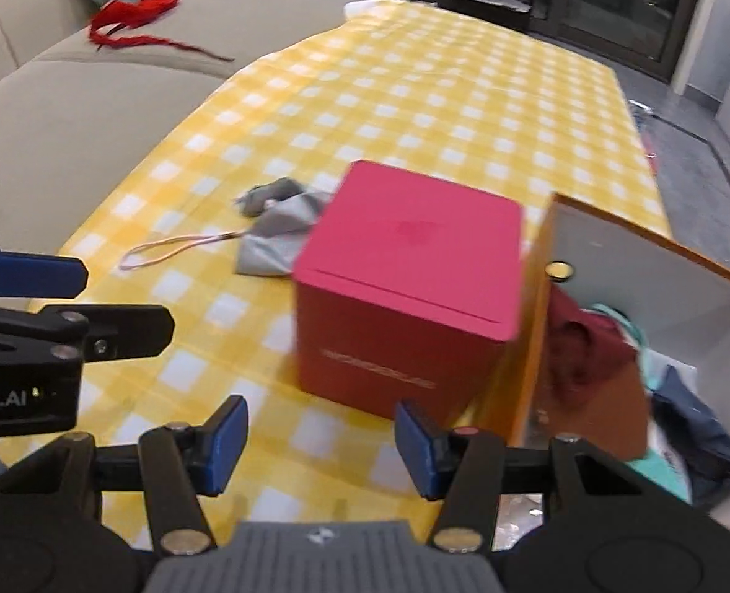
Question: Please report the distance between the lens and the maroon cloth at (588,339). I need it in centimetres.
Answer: 26.5

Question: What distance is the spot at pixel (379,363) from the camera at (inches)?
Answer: 10.5

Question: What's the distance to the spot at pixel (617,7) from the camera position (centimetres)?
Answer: 210.5

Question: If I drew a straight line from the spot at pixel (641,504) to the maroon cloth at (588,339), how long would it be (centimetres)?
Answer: 22.6

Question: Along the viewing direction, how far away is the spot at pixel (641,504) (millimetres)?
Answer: 60

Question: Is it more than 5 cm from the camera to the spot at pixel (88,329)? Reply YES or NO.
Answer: YES

